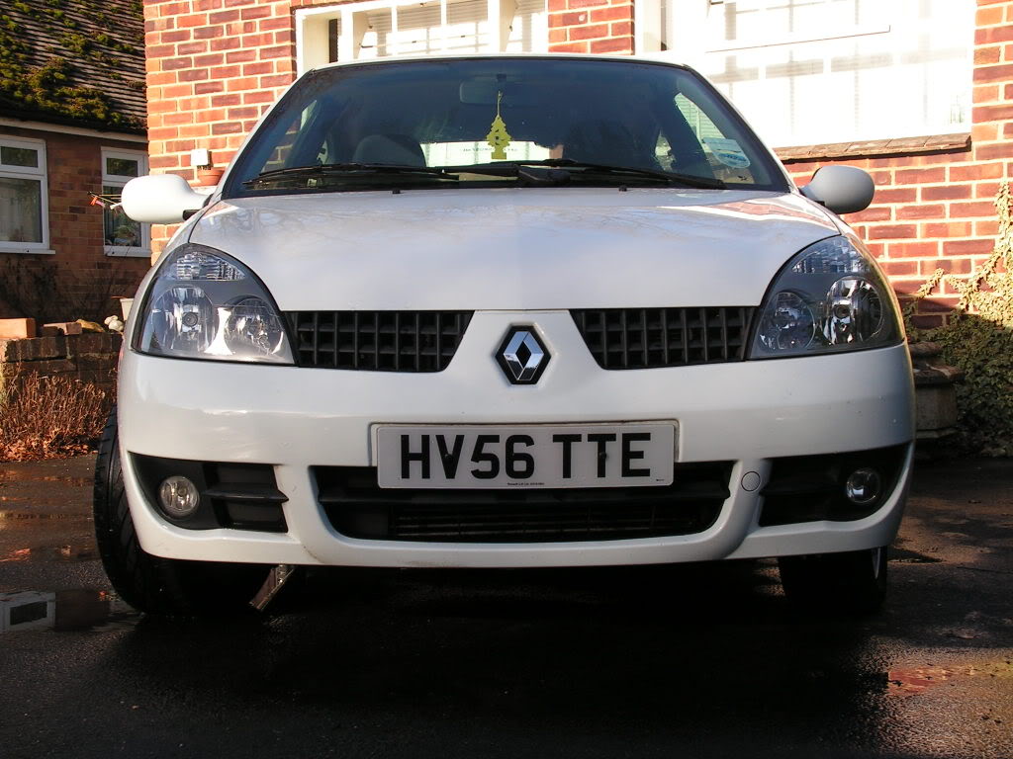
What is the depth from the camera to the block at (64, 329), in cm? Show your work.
Opposite edges: (40, 330), (82, 328)
True span across the line of sight: about 23.4 cm
Span in pixels = sqrt((82 - 40)^2 + (330 - 328)^2) = 42 px
Focal length: about 1610 px
Depth = focal length * true span / span in pixels = 1610 * 23.4 / 42 = 897.0 cm
